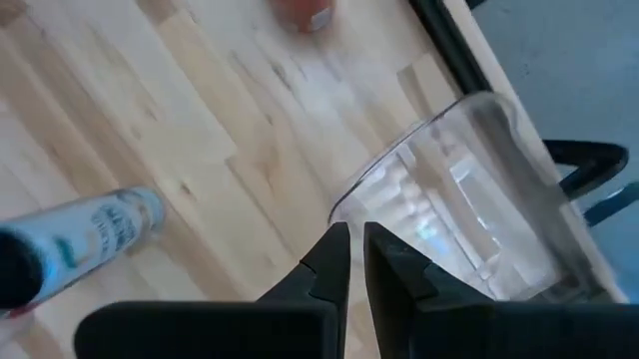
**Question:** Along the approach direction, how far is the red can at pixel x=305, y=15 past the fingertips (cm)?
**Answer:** 20.8cm.

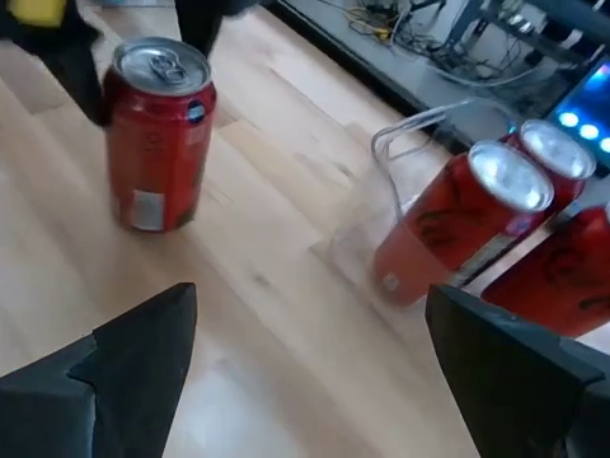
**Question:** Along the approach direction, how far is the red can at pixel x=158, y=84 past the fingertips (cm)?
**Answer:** 14.2cm.

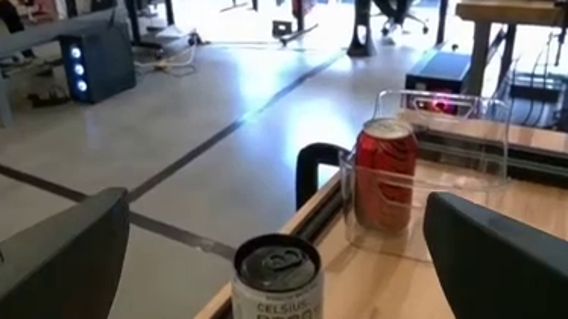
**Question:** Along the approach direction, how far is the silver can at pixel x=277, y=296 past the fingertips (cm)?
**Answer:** 13.3cm.

